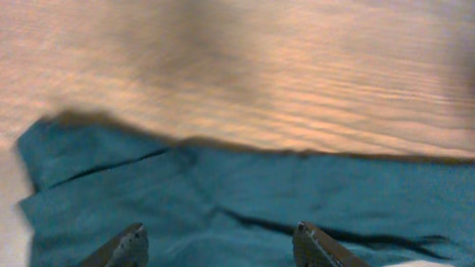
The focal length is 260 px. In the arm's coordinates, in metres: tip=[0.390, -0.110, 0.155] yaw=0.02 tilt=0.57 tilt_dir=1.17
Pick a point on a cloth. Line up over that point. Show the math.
Cloth: pixel (218, 200)
Where the gripper would land: (178, 188)
Gap right in the image ~ 0.041 m
Gap up in the image ~ -0.013 m
Image right, in the arm's axes = (cos(yaw), sin(yaw)) = (cos(0.02), sin(0.02)) = (1.000, 0.020)
Image up, in the arm's axes = (-sin(yaw), cos(yaw)) = (-0.020, 1.000)
Move = gap right * image right + gap up * image up = 0.041 * (1.000, 0.020) + (-0.013) * (-0.020, 1.000) = (0.041, -0.012) m
New position = tip + move = (0.390, -0.110) + (0.041, -0.012) = (0.431, -0.122) m
Distance to move = sqrt(0.041**2 + (-0.012)**2) = 0.043 m
Lined up before the move (within 0.02 m)? 0.043 >= 0.02, so no
